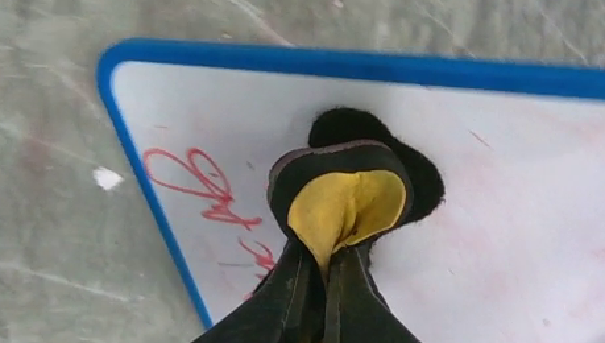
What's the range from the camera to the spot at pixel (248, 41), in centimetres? 21cm
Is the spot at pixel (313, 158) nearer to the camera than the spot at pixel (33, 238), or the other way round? the spot at pixel (313, 158)
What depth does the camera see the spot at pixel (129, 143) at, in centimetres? 21cm
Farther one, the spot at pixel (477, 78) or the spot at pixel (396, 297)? the spot at pixel (396, 297)
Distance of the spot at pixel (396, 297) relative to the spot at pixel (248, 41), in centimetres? 11cm
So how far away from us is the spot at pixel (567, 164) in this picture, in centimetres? 12cm
